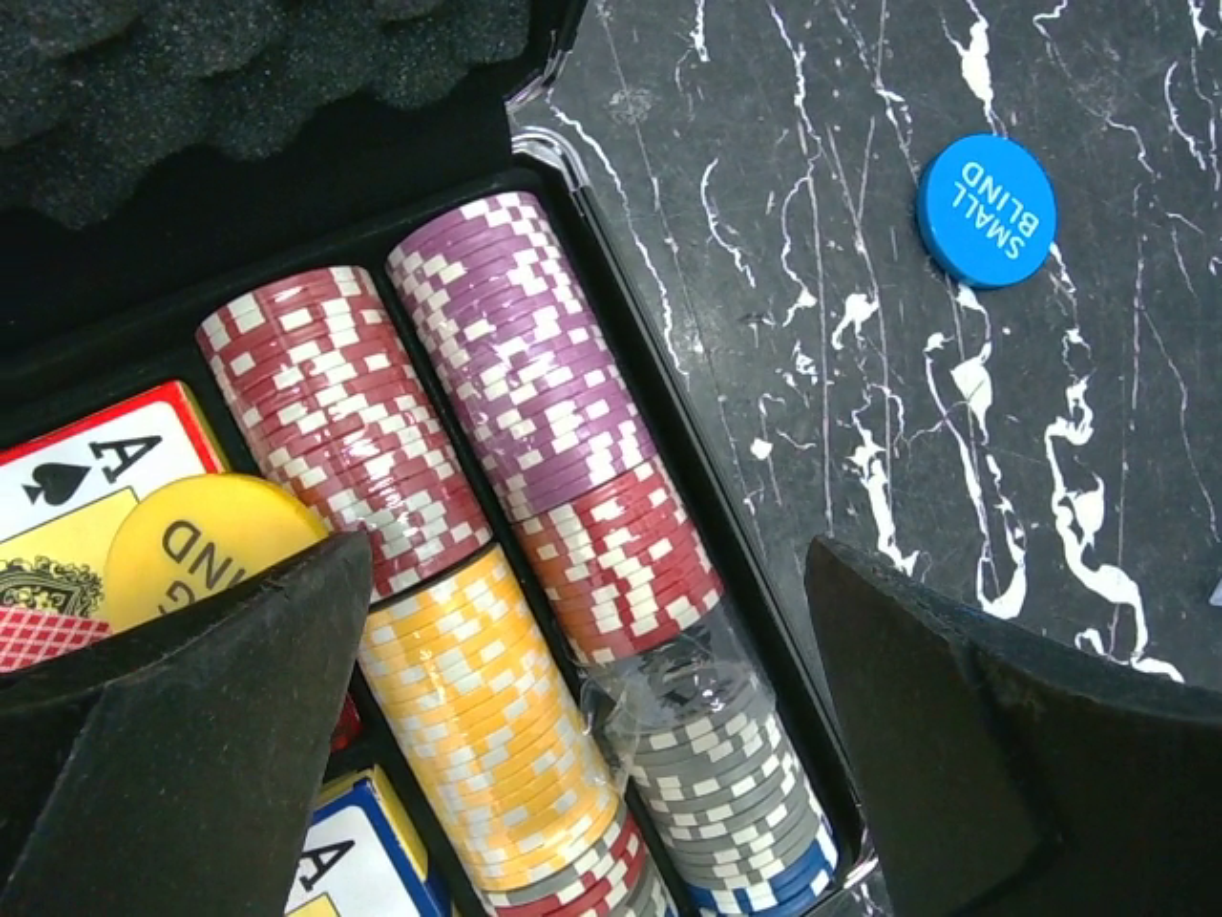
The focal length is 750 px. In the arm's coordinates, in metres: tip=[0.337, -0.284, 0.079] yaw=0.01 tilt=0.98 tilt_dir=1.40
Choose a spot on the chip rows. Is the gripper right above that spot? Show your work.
Chip rows: at (592, 554)
Where the gripper would land: (569, 553)
Gap right in the picture ≈ 0.005 m
Gap up in the picture ≈ 0.000 m
Picture right, in the arm's axes = (cos(yaw), sin(yaw)) = (cos(0.01), sin(0.01)) = (1.000, 0.010)
Picture up, in the arm's axes = (-sin(yaw), cos(yaw)) = (-0.010, 1.000)
Move = gap right * picture right + gap up * picture up = 0.005 * (1.000, 0.010) + 0.000 * (-0.010, 1.000) = (0.005, 0.000) m
Target = tip + move = (0.337, -0.284) + (0.005, 0.000) = (0.342, -0.284) m
Length of the move = sqrt(0.005^2 + 0.000^2) = 0.005 m
Lined up (within 0.02 m)? 0.005 < 0.02, so yes
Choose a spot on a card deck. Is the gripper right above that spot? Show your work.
Card deck: at (77, 478)
Where the gripper would land: (569, 553)
Gap right in the picture ≈ -0.103 m
Gap up in the picture ≈ 0.016 m
Picture right, in the arm's axes = (cos(yaw), sin(yaw)) = (cos(0.01), sin(0.01)) = (1.000, 0.010)
Picture up, in the arm's axes = (-sin(yaw), cos(yaw)) = (-0.010, 1.000)
Move = gap right * picture right + gap up * picture up = -0.103 * (1.000, 0.010) + 0.016 * (-0.010, 1.000) = (-0.103, 0.015) m
Target = tip + move = (0.337, -0.284) + (-0.103, 0.015) = (0.234, -0.269) m
Length of the move = sqrt((-0.103)^2 + 0.015^2) = 0.104 m
Lined up (within 0.02 m)? 0.104 >= 0.02, so no
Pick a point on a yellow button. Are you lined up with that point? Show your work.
Yellow button: at (191, 545)
Where the gripper would land: (569, 553)
Gap right in the picture ≈ -0.077 m
Gap up in the picture ≈ 0.002 m
Picture right, in the arm's axes = (cos(yaw), sin(yaw)) = (cos(0.01), sin(0.01)) = (1.000, 0.010)
Picture up, in the arm's axes = (-sin(yaw), cos(yaw)) = (-0.010, 1.000)
Move = gap right * picture right + gap up * picture up = -0.077 * (1.000, 0.010) + 0.002 * (-0.010, 1.000) = (-0.077, 0.001) m
Target = tip + move = (0.337, -0.284) + (-0.077, 0.001) = (0.260, -0.283) m
Length of the move = sqrt((-0.077)^2 + 0.001^2) = 0.077 m
Lined up (within 0.02 m)? 0.077 >= 0.02, so no
